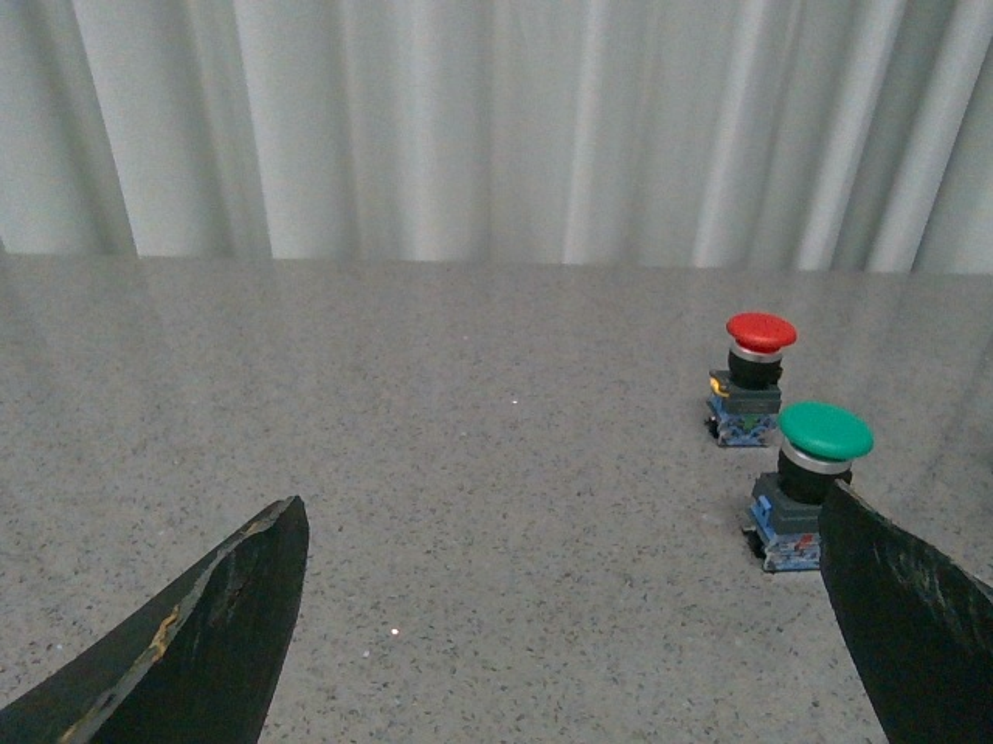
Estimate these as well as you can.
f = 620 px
Input: i need the depth for the green-capped button near <829, 433>
(Unit: millimeters)
Output: 252mm, roughly.
Input: Does the red-capped button near <761, 332> surpass 59mm in width?
Output: no
Input: How far is the green-capped button near <829, 433> to the red-capped button near <761, 332> in millimeters?
Output: Roughly 104mm.
